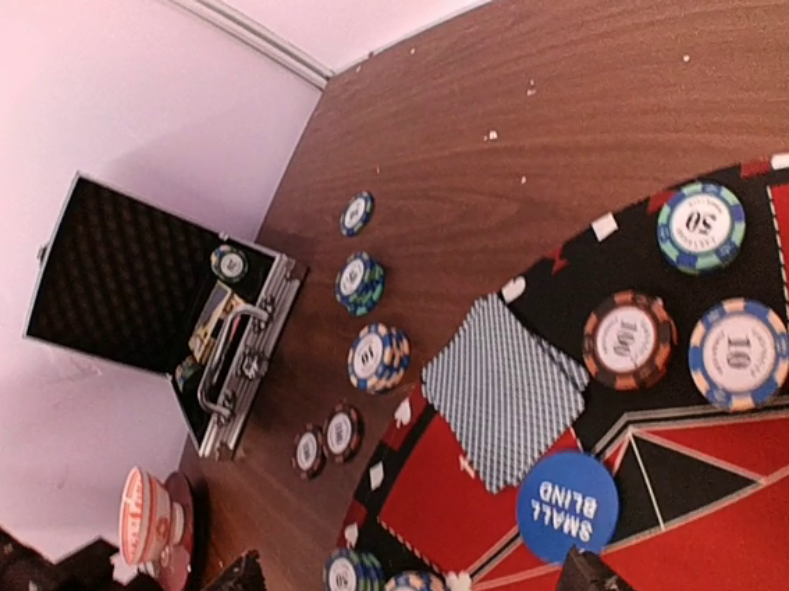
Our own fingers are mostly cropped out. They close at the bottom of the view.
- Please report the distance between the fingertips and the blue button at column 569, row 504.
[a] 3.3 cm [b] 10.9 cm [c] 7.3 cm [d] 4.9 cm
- [b]
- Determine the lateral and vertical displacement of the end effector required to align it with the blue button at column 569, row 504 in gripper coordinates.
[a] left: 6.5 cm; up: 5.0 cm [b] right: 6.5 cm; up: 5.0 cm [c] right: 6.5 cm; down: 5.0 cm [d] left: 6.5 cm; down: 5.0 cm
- [c]
